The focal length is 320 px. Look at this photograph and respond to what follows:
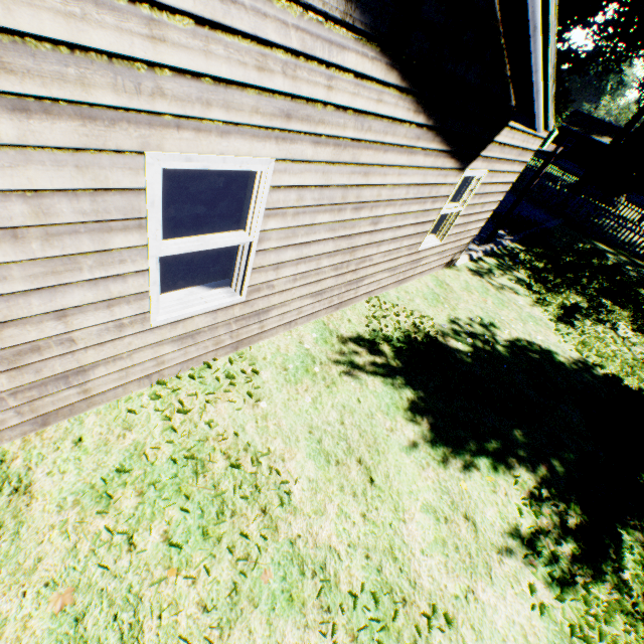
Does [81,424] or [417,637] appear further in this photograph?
[81,424]

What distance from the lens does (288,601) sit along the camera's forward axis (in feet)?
8.90

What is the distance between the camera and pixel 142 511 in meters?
2.83

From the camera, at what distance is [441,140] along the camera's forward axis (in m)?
4.25

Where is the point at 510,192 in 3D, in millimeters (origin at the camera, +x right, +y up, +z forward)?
(11545, 7912, 19703)

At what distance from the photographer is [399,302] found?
6.65 metres

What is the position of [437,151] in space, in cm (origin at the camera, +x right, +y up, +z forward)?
(156, 231, 437)

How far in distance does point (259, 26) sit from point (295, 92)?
49 cm

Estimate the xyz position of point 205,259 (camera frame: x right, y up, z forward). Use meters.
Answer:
(-2.02, 1.10, 5.61)

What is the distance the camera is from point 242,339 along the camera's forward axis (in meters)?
4.29

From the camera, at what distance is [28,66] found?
1.49 m

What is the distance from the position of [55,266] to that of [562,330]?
9.95 m

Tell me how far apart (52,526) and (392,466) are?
3307 mm

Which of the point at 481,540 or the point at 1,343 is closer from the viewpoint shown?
the point at 1,343

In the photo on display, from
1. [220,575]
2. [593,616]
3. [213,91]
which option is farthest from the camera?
[593,616]

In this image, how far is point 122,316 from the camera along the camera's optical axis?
277cm

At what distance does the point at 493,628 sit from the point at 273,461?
260 cm

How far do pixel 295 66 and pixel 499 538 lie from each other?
506 centimetres

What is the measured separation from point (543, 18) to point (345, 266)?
319cm

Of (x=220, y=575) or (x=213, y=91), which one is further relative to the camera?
(x=220, y=575)

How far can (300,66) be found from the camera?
234 centimetres

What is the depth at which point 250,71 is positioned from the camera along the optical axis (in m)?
2.13

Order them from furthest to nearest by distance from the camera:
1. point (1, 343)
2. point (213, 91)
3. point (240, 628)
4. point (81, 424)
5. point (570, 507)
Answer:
point (570, 507) → point (81, 424) → point (240, 628) → point (1, 343) → point (213, 91)
